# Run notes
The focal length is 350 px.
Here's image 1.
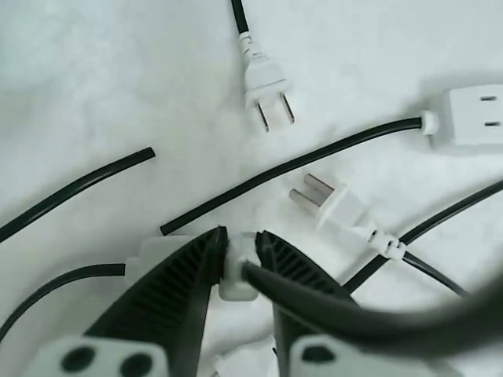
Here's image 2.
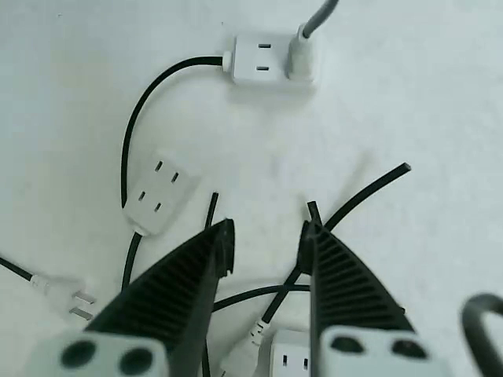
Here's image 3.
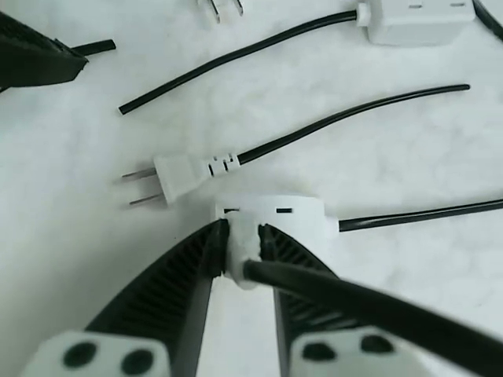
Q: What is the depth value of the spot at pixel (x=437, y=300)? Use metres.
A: 0.165
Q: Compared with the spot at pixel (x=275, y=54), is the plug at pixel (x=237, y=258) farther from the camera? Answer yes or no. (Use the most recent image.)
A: No.
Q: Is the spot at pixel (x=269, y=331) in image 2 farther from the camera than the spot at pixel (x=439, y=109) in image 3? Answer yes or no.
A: Yes.
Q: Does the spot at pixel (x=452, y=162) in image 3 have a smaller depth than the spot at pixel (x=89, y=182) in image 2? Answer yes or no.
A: Yes.
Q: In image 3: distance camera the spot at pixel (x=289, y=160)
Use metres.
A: 0.176
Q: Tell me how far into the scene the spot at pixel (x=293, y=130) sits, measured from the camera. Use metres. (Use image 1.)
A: 0.174
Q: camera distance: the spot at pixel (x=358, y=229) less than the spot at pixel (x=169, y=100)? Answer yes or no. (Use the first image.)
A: Yes.
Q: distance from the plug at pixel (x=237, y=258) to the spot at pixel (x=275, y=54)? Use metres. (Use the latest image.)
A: 0.120
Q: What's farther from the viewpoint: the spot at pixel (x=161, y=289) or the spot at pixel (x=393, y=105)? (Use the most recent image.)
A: spot at pixel (x=393, y=105)
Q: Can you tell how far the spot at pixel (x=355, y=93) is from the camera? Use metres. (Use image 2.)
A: 0.207
